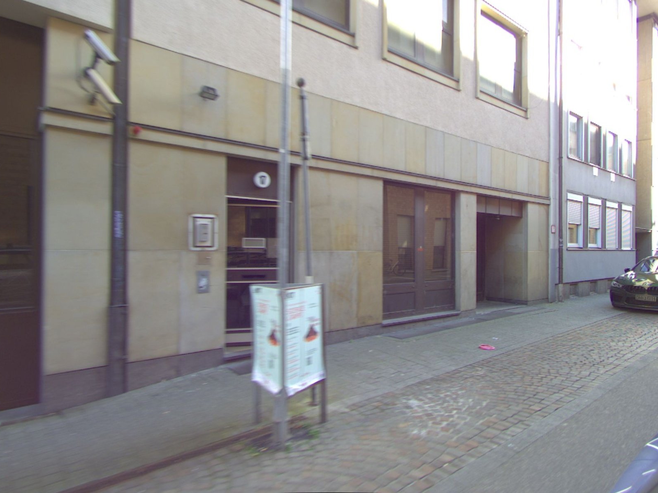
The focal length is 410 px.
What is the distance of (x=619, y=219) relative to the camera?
14.8m

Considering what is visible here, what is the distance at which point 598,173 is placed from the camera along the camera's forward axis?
13559 mm

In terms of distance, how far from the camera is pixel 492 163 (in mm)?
9666

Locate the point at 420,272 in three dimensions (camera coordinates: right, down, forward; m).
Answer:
(1.83, 0.52, 8.21)

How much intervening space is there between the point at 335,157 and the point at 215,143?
77.4 inches

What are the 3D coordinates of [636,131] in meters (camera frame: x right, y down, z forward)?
(13.68, -4.94, 18.04)

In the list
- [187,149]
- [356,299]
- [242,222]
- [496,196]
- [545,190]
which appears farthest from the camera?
[545,190]

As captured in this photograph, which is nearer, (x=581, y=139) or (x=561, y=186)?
(x=561, y=186)

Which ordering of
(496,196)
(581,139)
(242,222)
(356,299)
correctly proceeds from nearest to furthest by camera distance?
(242,222) → (356,299) → (496,196) → (581,139)

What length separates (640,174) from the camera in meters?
17.9

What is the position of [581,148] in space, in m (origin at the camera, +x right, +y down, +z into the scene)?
(8.05, -3.00, 12.96)

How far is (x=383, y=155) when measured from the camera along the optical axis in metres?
7.39

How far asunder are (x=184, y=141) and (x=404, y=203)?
15.6 feet

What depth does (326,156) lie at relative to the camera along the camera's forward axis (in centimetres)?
651

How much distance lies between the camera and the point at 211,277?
17.9 ft

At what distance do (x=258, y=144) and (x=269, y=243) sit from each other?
57.3 inches

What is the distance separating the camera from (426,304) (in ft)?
27.4

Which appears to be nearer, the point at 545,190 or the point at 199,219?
the point at 199,219

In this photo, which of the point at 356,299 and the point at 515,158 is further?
the point at 515,158

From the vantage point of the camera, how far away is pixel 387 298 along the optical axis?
7.66 metres

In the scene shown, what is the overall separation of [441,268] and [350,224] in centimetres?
338

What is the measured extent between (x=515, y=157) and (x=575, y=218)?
12.6 ft

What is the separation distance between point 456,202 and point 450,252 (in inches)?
42.1
